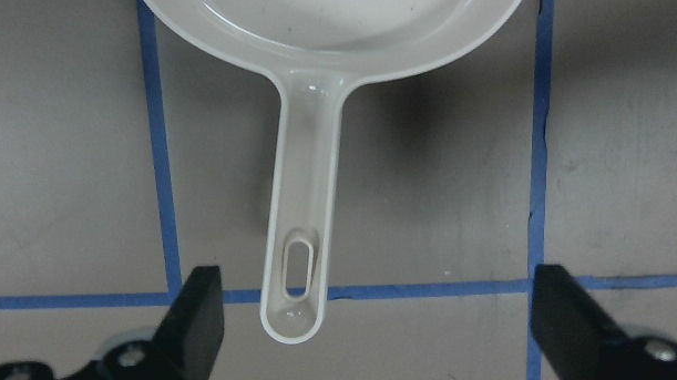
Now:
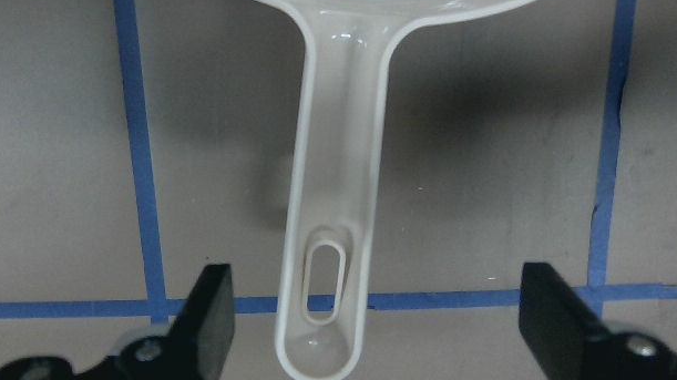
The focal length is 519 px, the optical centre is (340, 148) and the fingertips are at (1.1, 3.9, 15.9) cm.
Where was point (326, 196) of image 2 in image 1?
[298, 206]
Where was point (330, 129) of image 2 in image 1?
[300, 157]
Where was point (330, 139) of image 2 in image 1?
[300, 164]
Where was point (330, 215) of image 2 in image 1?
[302, 219]
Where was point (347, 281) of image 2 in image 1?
[315, 268]
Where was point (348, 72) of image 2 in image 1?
[314, 115]
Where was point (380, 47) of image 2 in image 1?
[336, 97]
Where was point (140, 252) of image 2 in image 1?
[162, 253]
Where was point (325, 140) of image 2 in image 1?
[296, 165]
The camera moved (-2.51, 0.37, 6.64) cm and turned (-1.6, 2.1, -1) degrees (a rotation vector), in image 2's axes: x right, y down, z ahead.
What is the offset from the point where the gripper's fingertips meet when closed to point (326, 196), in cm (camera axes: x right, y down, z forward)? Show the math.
Match in image 1: (298, 206)
Lens distortion: small
Without the rotation = (298, 206) rotated by (1.6, -2.1, 1) degrees = (278, 191)
Parallax in x = 278 - 326 = -48 px
Pixels from centre = 278 - 340 = -62 px
Depth = (focal length * move right - pixels from centre * move ahead) / parallax = (519 * (-2.51) - (-62) * 6.64) / (-48) = (-1302.69 - (-411.68)) / (-48) = -891.01 / (-48) = 18.6 cm
Right of the camera = (x - centre x) * depth / focal length = (326 - 340) * 18.6 / 519 = -0.5 cm
Down from the camera = (y - centre y) * depth / focal length = (196 - 148) * 18.6 / 519 = 1.7 cm
Offset = (right, down, depth) - fingertips = (-0.5, 1.7, 18.6) - (1.1, 3.9, 15.9) = (-1.6, -2.2, 2.7) cm
Would closing now pinch that exact spot? no
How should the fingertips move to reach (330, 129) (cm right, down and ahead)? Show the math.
Match in image 1: (300, 157)
Lens distortion: small
Without the rotation = (300, 157) rotated by (1.6, -2.1, 1) degrees = (281, 142)
Parallax in x = 281 - 330 = -49 px
Pixels from centre = 281 - 340 = -59 px
Depth = (focal length * move right - pixels from centre * move ahead) / parallax = (519 * (-2.51) - (-59) * 6.64) / (-49) = (-1302.69 - (-391.76)) / (-49) = -910.93 / (-49) = 18.6 cm
Right of the camera = (x - centre x) * depth / focal length = (330 - 340) * 18.6 / 519 = -0.4 cm
Down from the camera = (y - centre y) * depth / focal length = (129 - 148) * 18.6 / 519 = -0.7 cm
Offset = (right, down, depth) - fingertips = (-0.4, -0.7, 18.6) - (1.1, 3.9, 15.9) = (-1.5, -4.6, 2.7) cm
Would closing now pinch that exact spot? no
